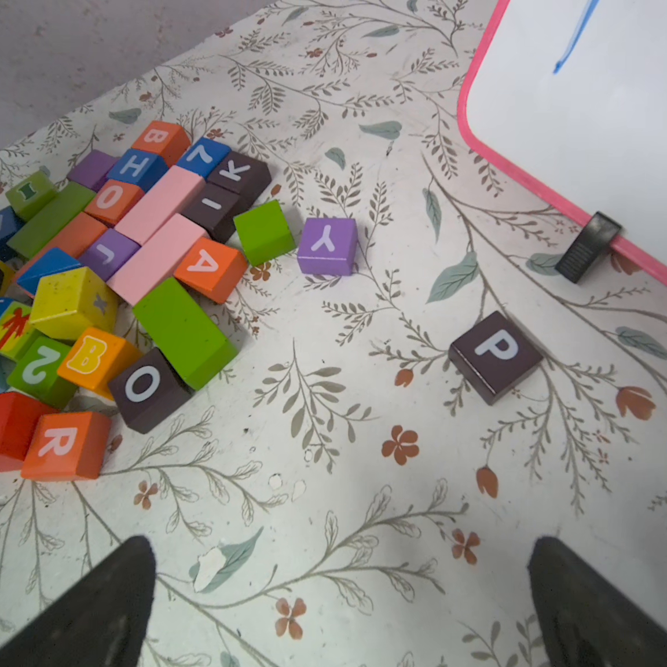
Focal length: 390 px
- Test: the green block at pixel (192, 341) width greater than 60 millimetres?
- No
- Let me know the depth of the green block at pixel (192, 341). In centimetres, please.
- 20.6 centimetres
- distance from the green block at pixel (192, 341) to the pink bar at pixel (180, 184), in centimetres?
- 11.8 centimetres
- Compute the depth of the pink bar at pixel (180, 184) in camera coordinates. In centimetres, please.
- 26.3 centimetres
